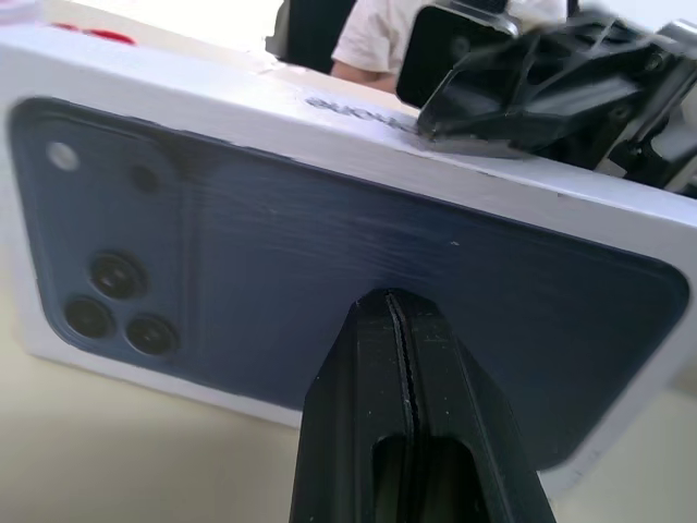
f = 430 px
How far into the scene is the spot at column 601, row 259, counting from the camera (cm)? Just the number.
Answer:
9.1
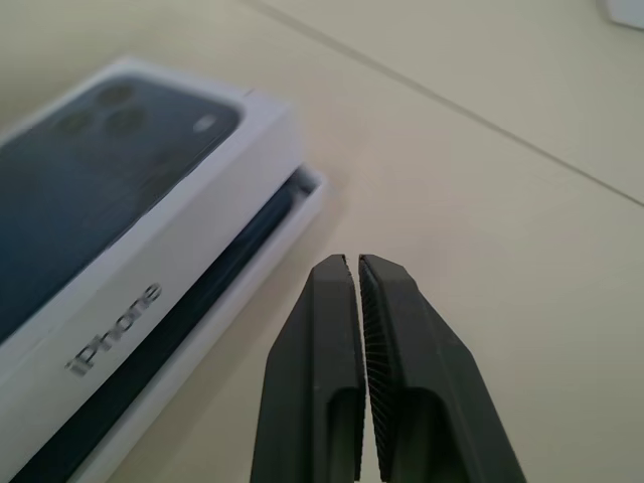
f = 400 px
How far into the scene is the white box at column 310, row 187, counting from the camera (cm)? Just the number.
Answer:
17.0
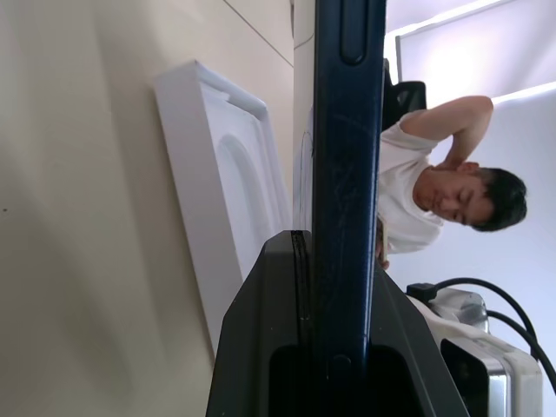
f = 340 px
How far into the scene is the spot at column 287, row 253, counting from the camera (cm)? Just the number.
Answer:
7.8
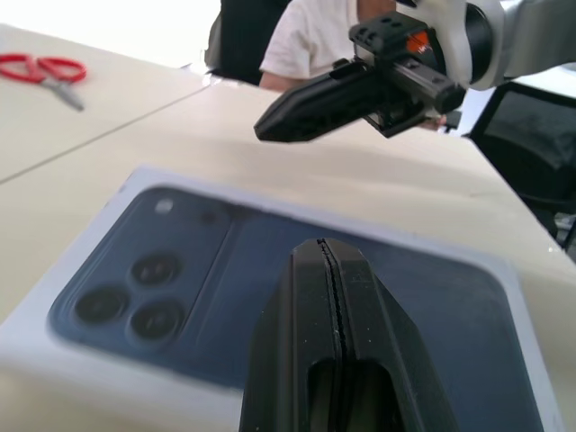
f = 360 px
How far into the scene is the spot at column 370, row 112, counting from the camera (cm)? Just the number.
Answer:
20.5
